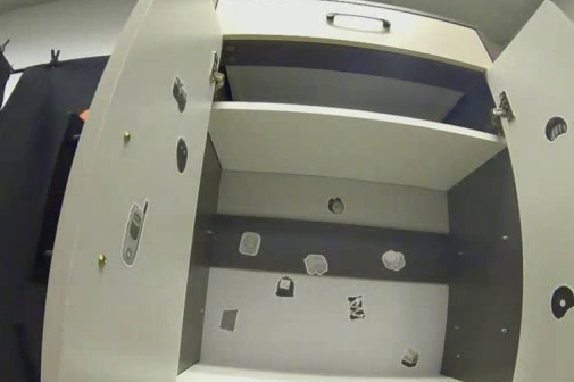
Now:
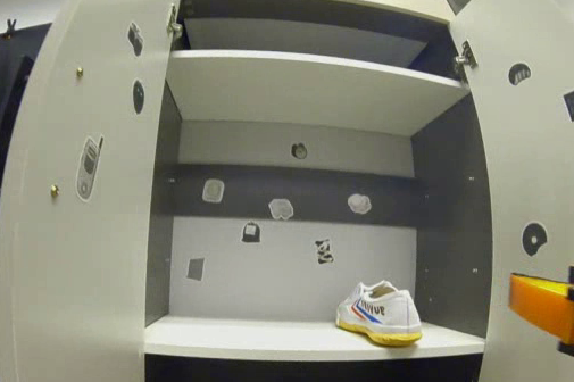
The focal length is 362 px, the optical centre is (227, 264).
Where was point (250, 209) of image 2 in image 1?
[285, 264]
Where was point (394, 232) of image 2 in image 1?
[427, 289]
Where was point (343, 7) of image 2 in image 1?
[382, 55]
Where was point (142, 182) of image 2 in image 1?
[183, 238]
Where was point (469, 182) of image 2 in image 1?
[502, 239]
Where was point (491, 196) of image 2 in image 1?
[523, 256]
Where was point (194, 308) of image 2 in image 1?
[225, 358]
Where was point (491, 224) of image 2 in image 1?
[522, 285]
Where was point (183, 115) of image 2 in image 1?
[223, 165]
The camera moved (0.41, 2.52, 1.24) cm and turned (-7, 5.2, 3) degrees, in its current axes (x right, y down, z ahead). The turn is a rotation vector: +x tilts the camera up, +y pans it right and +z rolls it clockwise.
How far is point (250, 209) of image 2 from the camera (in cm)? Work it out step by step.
Same point in image 1: (285, 264)
Lens distortion: too large to triangulate
Depth by eye ≈ 72.2 cm
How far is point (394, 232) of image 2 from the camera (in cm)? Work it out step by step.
Same point in image 1: (427, 289)
Lens distortion: too large to triangulate
Depth by eye ≈ 70.2 cm
